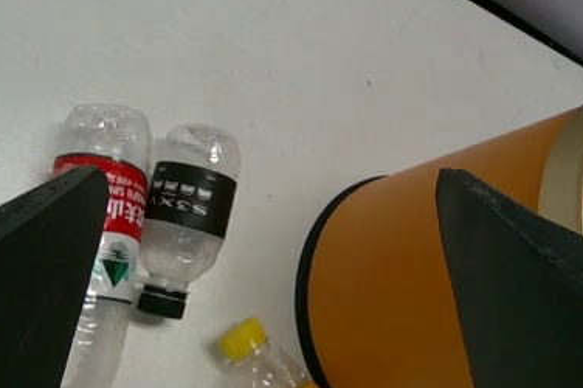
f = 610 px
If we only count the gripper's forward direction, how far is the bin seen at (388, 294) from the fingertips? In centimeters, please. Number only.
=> 7.7
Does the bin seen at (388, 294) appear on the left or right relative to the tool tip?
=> right
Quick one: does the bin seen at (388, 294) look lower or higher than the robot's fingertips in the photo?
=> lower
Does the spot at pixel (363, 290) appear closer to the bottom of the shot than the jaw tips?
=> yes
